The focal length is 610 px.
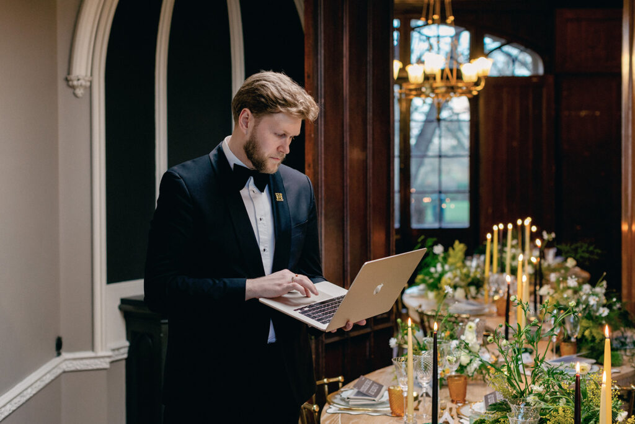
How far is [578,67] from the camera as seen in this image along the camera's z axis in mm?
7184

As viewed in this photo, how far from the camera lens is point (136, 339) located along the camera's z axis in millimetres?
3461

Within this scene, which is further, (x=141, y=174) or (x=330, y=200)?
(x=141, y=174)

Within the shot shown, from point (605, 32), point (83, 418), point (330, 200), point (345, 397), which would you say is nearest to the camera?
point (345, 397)

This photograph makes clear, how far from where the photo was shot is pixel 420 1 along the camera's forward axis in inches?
280

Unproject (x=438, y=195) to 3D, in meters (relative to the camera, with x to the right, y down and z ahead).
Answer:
(1.50, -0.21, 7.54)

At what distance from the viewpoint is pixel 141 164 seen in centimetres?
364

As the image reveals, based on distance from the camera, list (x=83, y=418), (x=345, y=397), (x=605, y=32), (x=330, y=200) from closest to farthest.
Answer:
(x=345, y=397)
(x=330, y=200)
(x=83, y=418)
(x=605, y=32)

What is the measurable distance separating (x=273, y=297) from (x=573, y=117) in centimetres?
659

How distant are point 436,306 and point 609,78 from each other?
4.72m

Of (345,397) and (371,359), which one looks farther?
(371,359)

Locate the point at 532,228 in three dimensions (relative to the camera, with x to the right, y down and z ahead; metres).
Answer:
(1.46, 0.11, 4.11)

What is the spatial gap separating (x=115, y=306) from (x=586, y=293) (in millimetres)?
2489

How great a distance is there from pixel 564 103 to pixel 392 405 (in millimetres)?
6207

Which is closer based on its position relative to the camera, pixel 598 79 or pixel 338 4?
pixel 338 4

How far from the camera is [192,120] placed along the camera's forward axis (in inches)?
154

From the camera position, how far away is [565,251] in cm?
452

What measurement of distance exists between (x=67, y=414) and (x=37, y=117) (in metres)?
1.55

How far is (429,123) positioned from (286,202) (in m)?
5.90

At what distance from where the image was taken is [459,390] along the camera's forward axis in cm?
214

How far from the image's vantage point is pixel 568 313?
65.7 inches

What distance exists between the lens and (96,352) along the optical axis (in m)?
3.29

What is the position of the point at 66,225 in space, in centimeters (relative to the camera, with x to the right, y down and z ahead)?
(-133, 7, 321)
